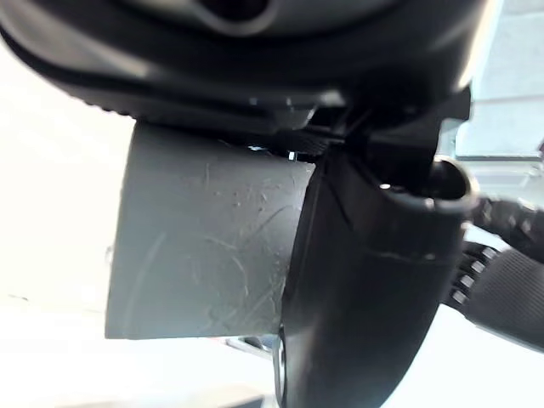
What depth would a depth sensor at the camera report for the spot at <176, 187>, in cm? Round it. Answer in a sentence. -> The spot at <176, 187> is at a depth of 7 centimeters.
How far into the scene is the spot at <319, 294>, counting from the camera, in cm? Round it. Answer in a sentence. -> Along the camera's viewing axis, the spot at <319, 294> is 6 centimeters out.
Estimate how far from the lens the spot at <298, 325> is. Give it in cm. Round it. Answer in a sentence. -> The range from the camera to the spot at <298, 325> is 7 centimeters.
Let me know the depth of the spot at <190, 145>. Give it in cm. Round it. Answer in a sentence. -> Seen from the camera, the spot at <190, 145> lies at a depth of 7 centimeters.
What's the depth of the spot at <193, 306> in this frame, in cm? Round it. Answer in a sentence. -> The estimated depth of the spot at <193, 306> from the camera is 8 centimeters.
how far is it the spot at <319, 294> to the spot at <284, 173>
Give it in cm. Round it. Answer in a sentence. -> The distance of the spot at <319, 294> from the spot at <284, 173> is about 4 centimeters.
